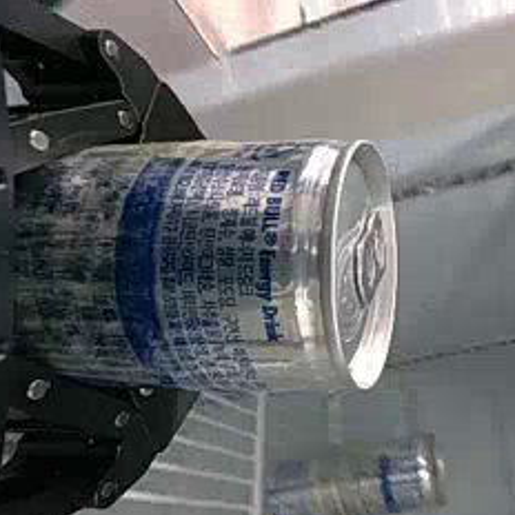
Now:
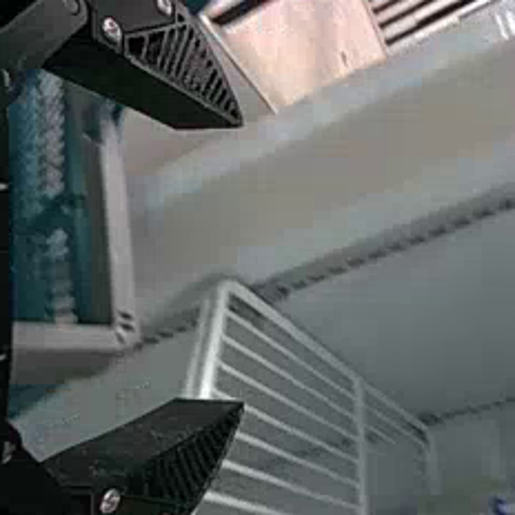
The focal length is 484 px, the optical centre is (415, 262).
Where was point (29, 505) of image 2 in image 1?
on the gripper
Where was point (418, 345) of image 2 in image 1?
hidden
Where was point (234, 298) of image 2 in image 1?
hidden
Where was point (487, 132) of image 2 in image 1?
[397, 124]
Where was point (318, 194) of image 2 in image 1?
hidden
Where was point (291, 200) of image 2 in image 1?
hidden
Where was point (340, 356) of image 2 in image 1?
hidden
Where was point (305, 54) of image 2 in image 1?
out of view
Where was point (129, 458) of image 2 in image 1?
on the gripper
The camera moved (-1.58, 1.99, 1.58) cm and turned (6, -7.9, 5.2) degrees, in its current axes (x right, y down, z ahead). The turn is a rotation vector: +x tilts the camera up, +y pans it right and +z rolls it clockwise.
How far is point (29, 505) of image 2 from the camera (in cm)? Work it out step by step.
In image 1: it moves with the camera, so can't triangulate
Estimated depth ≈ 7.9 cm
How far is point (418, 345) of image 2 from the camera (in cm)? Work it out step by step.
In image 1: hidden, so can't triangulate
Estimated depth ≈ 39.9 cm
